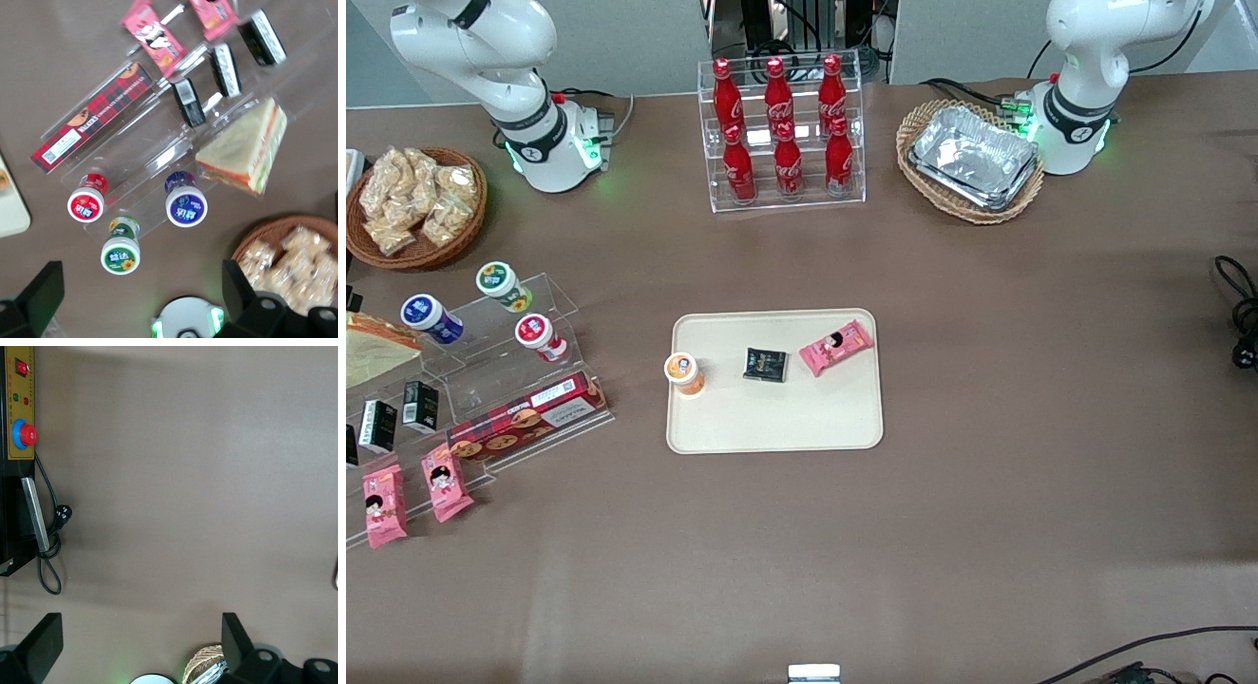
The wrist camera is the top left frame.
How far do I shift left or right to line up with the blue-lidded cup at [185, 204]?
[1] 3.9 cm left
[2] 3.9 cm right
[2]
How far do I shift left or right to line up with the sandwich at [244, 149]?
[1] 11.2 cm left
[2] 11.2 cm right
[2]
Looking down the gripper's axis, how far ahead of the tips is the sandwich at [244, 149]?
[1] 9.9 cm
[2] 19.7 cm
[2]
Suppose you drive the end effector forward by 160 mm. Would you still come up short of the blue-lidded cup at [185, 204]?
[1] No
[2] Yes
[2]
